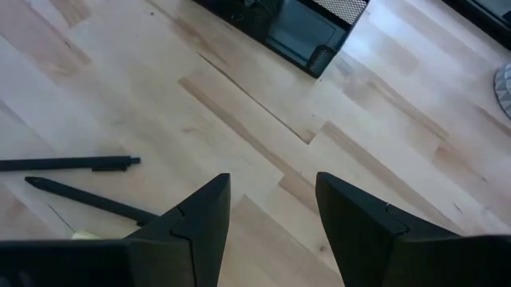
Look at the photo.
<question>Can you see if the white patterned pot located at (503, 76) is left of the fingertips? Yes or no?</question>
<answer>no</answer>
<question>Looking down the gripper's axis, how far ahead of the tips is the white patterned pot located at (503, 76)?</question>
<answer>0.278 m</answer>
